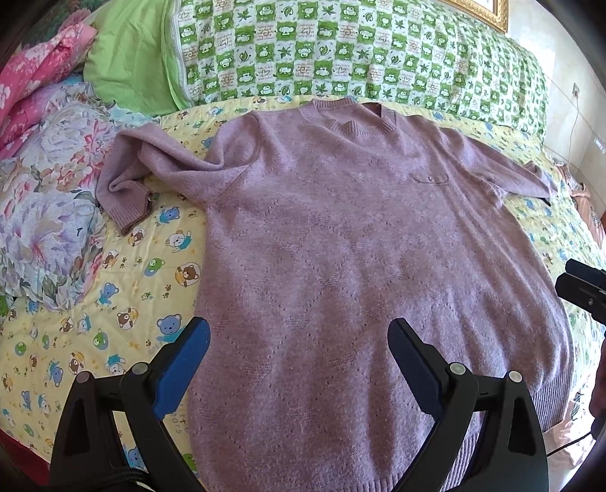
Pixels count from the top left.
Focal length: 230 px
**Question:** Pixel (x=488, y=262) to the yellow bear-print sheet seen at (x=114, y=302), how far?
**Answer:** 0.47 metres

